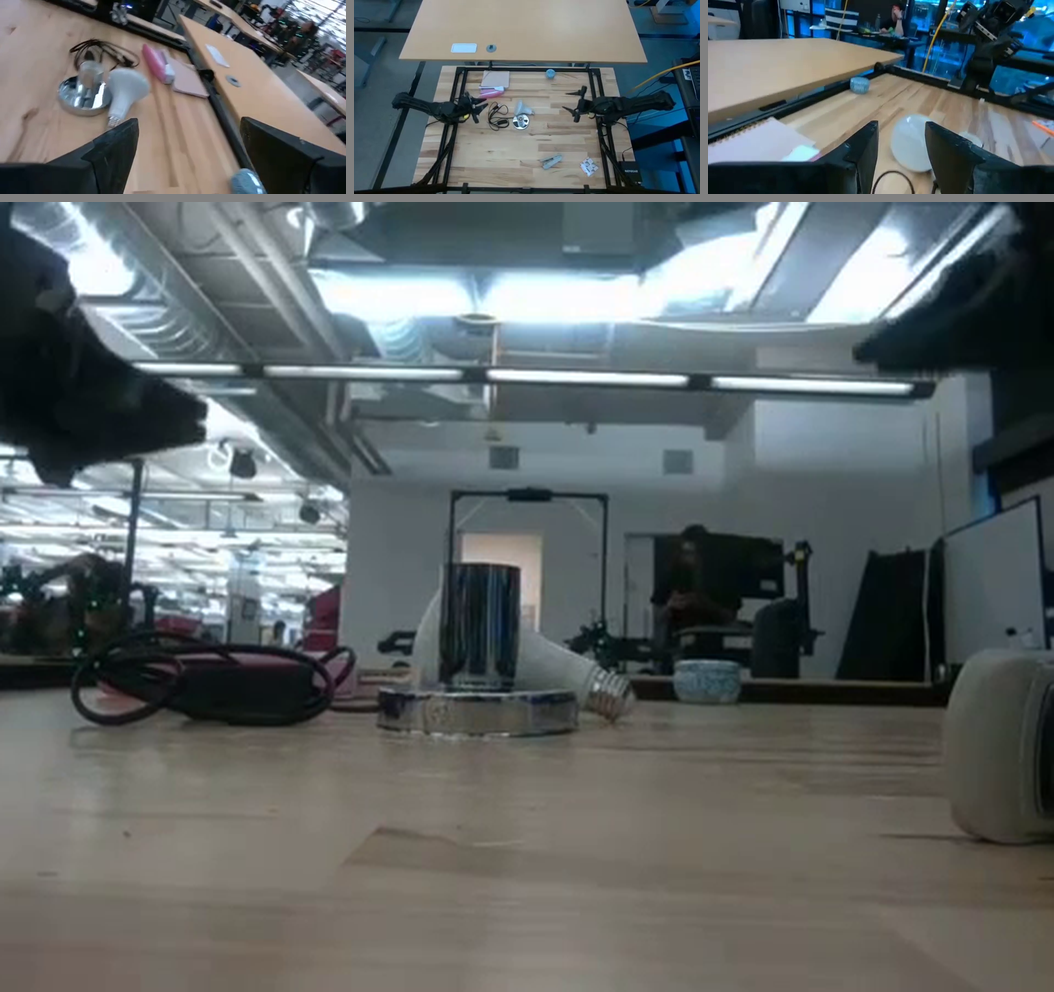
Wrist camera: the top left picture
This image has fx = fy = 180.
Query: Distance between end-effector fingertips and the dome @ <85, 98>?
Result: approx. 293 millimetres
